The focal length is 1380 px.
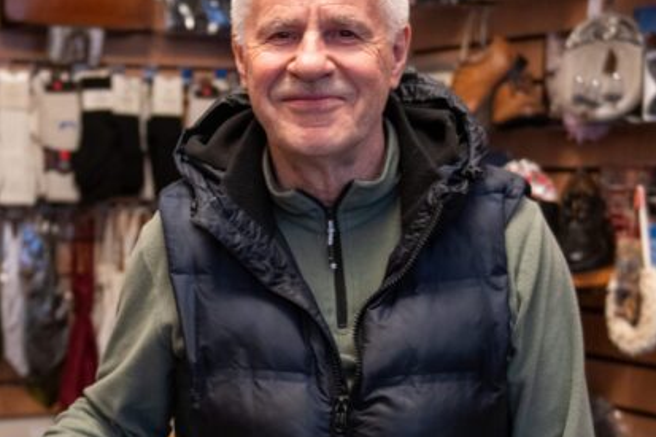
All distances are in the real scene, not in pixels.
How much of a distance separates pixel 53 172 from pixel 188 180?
3868mm

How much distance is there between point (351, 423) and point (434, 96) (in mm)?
530

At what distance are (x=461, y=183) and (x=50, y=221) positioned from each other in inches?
165

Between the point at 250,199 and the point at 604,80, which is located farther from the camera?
the point at 604,80

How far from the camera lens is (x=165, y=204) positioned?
6.21ft

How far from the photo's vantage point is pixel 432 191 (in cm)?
180

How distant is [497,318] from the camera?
5.83 ft

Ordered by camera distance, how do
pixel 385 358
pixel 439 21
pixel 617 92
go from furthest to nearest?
pixel 439 21
pixel 617 92
pixel 385 358

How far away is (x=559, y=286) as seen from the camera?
1826mm

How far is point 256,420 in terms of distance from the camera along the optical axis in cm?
175

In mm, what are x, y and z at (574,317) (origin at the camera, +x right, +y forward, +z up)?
(327, 1831, -131)

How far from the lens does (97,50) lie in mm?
5779

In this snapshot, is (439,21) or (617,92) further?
(439,21)

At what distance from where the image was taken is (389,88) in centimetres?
185

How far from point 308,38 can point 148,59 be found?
14.6ft

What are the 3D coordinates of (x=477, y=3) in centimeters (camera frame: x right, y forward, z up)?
(54, 508, 78)

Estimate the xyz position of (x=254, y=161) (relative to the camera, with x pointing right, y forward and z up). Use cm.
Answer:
(-10, 191, 8)

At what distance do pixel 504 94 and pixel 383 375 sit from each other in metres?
3.00

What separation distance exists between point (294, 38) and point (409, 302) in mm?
368

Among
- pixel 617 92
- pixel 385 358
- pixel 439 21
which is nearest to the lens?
pixel 385 358

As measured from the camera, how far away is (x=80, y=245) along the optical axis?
19.1 ft

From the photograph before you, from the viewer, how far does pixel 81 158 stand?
566cm
